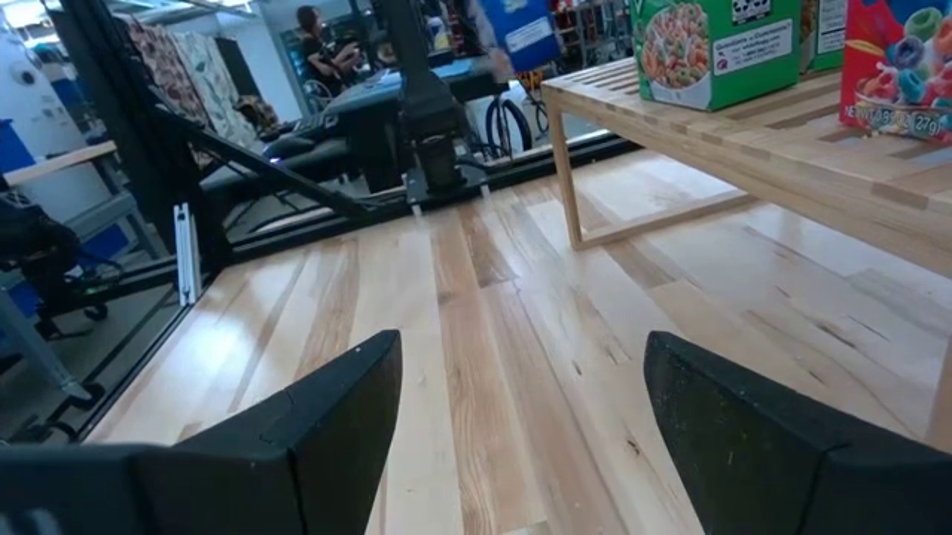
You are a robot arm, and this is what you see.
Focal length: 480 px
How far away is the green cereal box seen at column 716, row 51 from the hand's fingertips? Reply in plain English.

That's about 171 mm.

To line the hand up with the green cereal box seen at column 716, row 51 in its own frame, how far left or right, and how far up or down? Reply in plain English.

Move the gripper 89 mm right and 72 mm up.

